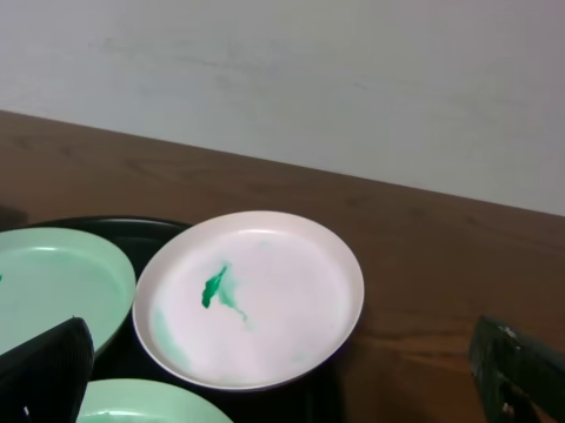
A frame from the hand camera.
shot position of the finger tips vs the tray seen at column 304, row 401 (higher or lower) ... higher
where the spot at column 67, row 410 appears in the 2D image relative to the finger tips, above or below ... below
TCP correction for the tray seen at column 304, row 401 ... 21 millimetres to the right and 155 millimetres down
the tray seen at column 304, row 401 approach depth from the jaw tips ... 110 millimetres
